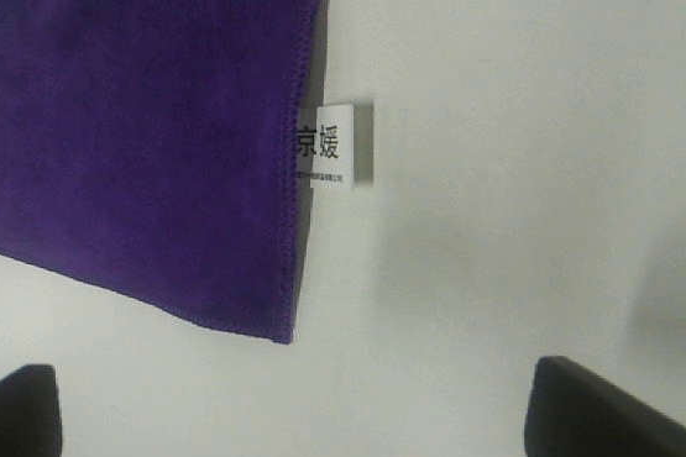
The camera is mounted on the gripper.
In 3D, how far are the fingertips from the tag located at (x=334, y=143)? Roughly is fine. 8 cm
